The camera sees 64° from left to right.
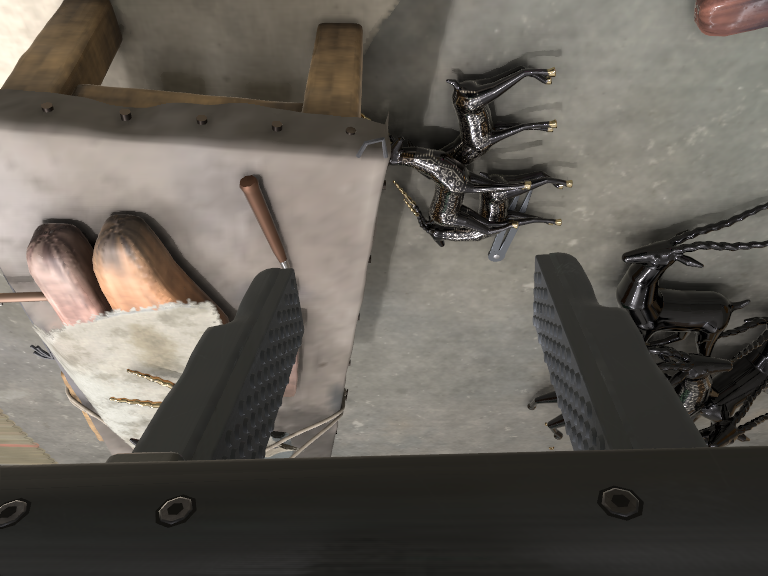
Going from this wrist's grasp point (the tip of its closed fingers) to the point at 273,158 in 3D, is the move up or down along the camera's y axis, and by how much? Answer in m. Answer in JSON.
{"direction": "up", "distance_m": 0.075}

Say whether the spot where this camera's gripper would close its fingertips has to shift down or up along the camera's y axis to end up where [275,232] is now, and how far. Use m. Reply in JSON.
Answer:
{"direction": "up", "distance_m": 0.036}

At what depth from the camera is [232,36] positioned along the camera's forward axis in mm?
489

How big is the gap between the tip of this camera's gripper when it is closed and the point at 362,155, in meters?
0.200

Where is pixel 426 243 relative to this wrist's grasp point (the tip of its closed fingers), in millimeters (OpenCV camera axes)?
(39, -51, 519)

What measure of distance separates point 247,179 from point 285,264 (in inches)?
2.95

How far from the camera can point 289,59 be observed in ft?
1.657

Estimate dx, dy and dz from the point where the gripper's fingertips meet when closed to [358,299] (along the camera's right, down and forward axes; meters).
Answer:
(-0.027, 0.007, 0.286)

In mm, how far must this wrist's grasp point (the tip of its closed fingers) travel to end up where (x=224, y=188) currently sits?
233

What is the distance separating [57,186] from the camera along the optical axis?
0.363m

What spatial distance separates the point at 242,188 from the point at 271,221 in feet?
0.108

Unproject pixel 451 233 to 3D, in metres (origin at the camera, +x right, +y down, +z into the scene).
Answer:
(0.070, -0.057, 0.637)

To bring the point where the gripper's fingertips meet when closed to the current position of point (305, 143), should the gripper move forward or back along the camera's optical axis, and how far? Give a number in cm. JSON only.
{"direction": "forward", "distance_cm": 18.4}

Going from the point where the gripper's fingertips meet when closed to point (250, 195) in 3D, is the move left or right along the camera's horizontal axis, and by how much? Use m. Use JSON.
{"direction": "left", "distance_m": 0.085}

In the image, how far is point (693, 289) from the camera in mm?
747

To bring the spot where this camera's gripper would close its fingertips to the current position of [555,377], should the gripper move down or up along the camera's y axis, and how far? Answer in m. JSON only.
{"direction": "down", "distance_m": 0.018}

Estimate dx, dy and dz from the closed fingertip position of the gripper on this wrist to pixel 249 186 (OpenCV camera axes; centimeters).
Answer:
(-8.5, -5.9, 18.6)

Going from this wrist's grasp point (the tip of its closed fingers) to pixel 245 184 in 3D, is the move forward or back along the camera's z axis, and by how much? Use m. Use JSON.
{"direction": "forward", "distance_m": 0.187}

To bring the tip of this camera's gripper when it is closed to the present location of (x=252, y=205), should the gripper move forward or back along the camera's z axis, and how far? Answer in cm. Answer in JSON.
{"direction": "forward", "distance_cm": 19.8}
